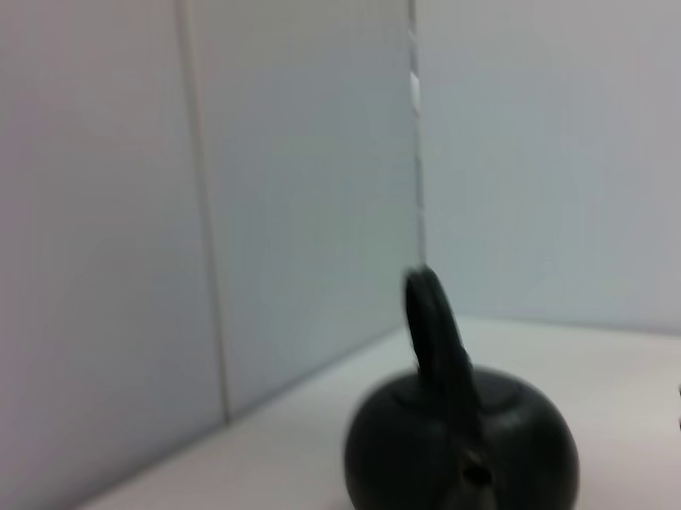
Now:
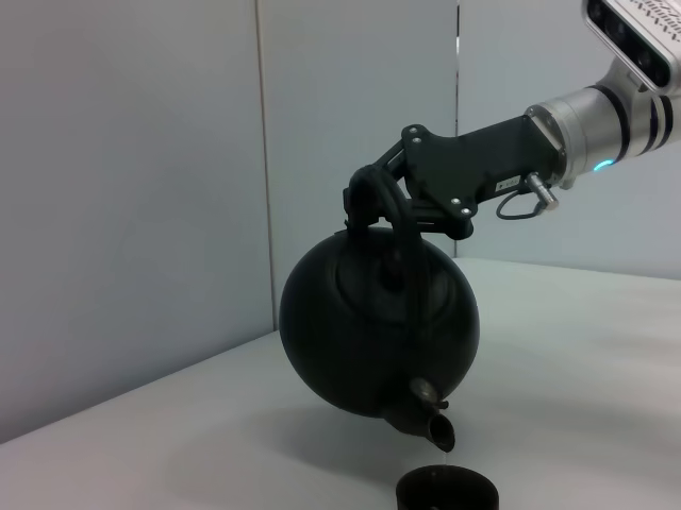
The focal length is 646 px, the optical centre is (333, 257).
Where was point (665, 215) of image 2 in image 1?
[654, 260]
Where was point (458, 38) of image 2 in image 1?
[416, 72]
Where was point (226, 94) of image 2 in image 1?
[149, 135]
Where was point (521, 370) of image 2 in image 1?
hidden
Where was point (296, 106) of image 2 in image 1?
[238, 149]
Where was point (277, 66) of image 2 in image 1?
[213, 102]
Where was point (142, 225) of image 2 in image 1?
[38, 305]
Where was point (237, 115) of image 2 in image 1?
[165, 161]
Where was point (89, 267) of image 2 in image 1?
out of view
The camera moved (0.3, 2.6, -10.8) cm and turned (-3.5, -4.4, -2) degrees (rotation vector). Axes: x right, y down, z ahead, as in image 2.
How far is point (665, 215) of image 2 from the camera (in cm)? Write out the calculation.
Same point in image 1: (654, 260)
Lens distortion: small
Corrected for the turn = (654, 260) rotated by (3.5, 4.4, 2) degrees = (719, 232)
Disparity in x = 719 - 665 = 54 px
Pixels from centre = 719 - 333 = 386 px
Depth = (focal length * move right - pixels from centre * move ahead) / disparity = (646 * 0.3 - 386 * (-10.8)) / 54 = (193.8 - (-4168.8)) / 54 = 4362.6 / 54 = 80.8 cm
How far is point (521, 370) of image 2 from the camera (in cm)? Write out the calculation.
Same point in image 1: hidden, so can't triangulate
Estimated depth ≈ 54.6 cm
